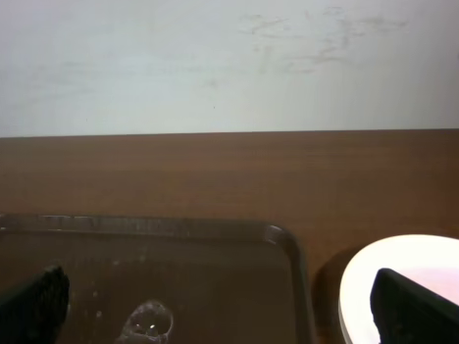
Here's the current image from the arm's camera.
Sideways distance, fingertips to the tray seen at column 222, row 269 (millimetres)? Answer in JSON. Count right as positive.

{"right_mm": 3}

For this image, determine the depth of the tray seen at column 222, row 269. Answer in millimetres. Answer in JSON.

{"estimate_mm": 320}

